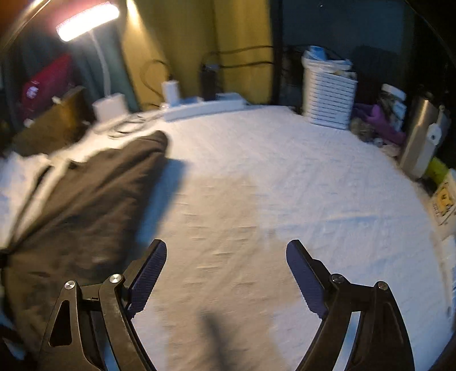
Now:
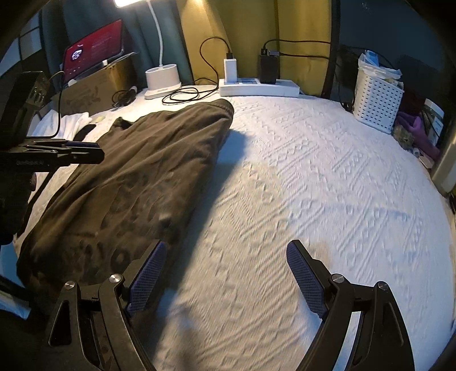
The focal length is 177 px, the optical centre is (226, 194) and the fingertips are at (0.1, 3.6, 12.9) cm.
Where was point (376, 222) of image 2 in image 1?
[331, 237]
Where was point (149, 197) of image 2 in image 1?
[89, 241]
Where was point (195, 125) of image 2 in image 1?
[131, 163]
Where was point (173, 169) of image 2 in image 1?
[108, 213]
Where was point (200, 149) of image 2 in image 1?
[131, 190]
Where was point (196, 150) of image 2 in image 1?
[127, 191]
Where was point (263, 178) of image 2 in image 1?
[197, 210]
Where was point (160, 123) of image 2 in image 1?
[102, 162]
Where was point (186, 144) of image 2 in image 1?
[121, 184]
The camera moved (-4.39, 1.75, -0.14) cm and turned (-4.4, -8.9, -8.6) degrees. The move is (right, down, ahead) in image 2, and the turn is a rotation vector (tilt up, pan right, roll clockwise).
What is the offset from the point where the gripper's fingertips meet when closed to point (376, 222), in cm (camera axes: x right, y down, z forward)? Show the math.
In image 1: (331, 237)
Lens distortion: significant, but it mostly cancels in the depth
With the camera's turn undone = (331, 237) rotated by (4.4, 8.9, 8.6) degrees = (362, 245)
Parallax in y = 245 - 222 = 23 px
Pixels from centre = 245 - 194 = 51 px
Depth = (focal length * move down - pixels from centre * move ahead) / parallax = (177 * 1.75 - 51 * (-0.14)) / 23 = (309.75 - (-7.14)) / 23 = 316.89 / 23 = 13.8 cm
Right of the camera ≈ 16.4 cm
Down from the camera ≈ 3.0 cm
From the fingertips = (right, down, depth) - fingertips = (16.4, 3.0, 13.8) - (0.1, 3.6, 12.9) = (16.3, -0.6, 0.9) cm
Between the fingers? no
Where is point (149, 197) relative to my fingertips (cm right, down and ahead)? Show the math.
In image 1: (89, 241)
Lens distortion: too large to triangulate
Estimated depth ≈ 15.2 cm
Right of the camera ≈ -7.1 cm
Down from the camera ≈ 0.3 cm
From the fingertips = (right, down, depth) - fingertips = (-7.1, 0.3, 15.2) - (0.1, 3.6, 12.9) = (-7.2, -3.3, 2.3) cm
Between the fingers? no
